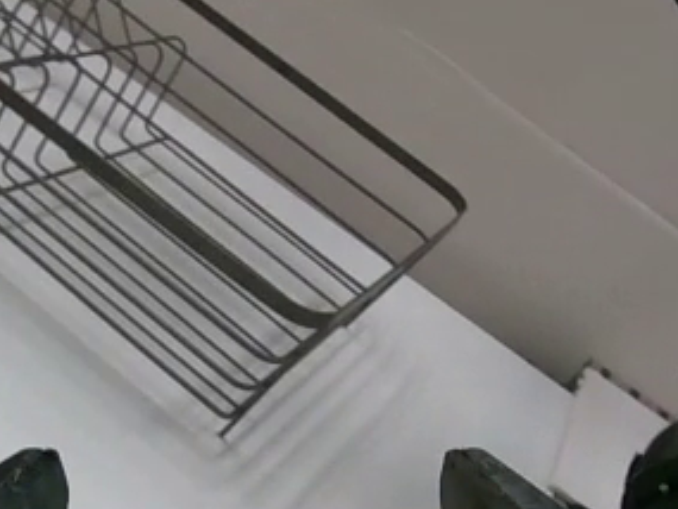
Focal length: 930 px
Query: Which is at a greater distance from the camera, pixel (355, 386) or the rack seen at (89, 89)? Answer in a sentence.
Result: The rack seen at (89, 89) lies farther out.
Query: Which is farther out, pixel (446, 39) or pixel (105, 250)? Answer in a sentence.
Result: That's pixel (446, 39).
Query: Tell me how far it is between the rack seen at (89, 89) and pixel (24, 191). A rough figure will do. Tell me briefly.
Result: Approximately 7 inches.
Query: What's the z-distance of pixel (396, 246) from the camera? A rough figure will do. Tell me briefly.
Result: About 31 inches from the camera.
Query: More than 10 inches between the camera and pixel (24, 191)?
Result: Yes.
